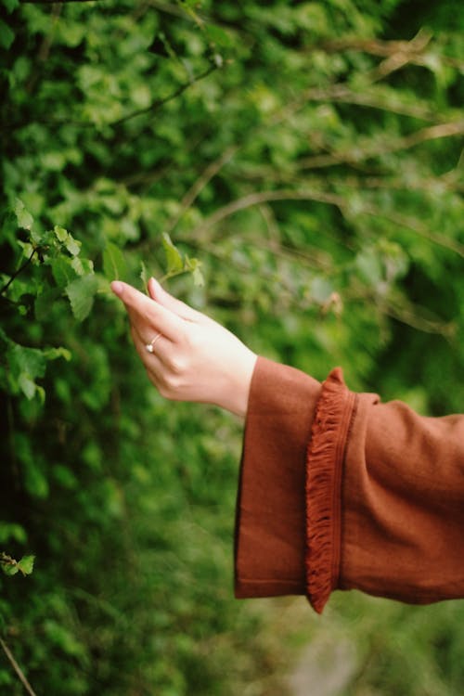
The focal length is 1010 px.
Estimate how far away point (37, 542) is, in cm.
130.4
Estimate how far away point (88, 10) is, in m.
1.103
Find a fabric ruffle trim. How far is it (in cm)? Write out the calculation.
Pixel: (326, 488)
Endpoints: (318, 612), (337, 367)
Span in pixels = √((337 - 318)² + (612 - 367)²) = 246 px
Actual span ≈ 22.9 cm
Distance = focal length · actual span / span in pixels = 1010 · 22.9 / 246 = 94.0 cm
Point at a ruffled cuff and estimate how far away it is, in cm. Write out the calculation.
Pixel: (290, 483)
Endpoints: (283, 593), (298, 370)
Span in pixels = √((298 - 283)² + (593 - 370)²) = 224 px
Actual span ≈ 21.1 cm
Distance = focal length · actual span / span in pixels = 1010 · 21.1 / 224 = 95.1 cm
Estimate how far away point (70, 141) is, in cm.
111.6
